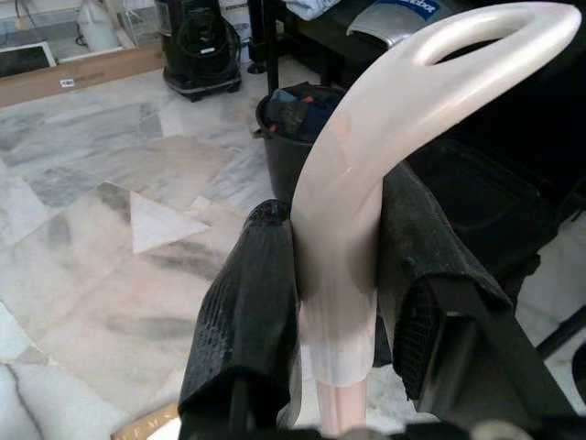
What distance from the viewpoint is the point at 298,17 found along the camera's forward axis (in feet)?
3.501

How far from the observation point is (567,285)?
96.0 cm

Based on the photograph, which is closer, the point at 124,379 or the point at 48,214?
the point at 124,379

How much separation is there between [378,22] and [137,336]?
2.954ft

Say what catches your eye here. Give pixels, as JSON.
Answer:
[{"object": "dustpan handle", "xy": [366, 183]}]

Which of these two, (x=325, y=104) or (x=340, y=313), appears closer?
(x=340, y=313)

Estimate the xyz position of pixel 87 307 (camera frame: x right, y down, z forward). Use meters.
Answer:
(-0.509, 0.225, 0.919)

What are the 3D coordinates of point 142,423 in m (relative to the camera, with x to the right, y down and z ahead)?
(-0.297, 0.407, 0.733)

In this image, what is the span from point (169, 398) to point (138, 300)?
0.265 metres

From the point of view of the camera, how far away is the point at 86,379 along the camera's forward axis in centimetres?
80.2

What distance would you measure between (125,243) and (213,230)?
24.8 cm

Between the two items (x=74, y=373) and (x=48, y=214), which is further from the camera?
(x=48, y=214)

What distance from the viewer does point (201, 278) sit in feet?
3.194

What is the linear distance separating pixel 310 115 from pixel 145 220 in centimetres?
58.3

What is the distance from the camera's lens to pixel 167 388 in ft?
2.580

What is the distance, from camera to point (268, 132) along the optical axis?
37.36 inches

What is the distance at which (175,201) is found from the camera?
3.848 ft

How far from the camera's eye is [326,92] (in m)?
1.030
